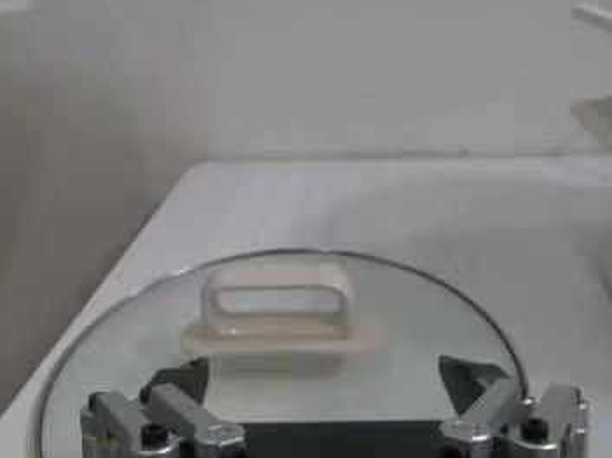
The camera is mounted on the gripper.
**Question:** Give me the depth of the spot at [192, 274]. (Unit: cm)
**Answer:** 45.8 centimeters.

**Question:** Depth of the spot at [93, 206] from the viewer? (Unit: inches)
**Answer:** 29.0 inches.

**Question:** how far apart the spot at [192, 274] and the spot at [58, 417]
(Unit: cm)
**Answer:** 16.0 centimeters.

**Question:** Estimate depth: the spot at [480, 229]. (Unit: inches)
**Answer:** 20.0 inches.

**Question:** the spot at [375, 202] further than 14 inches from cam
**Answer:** Yes.

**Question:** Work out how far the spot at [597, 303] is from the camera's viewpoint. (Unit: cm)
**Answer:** 39.9 centimeters.

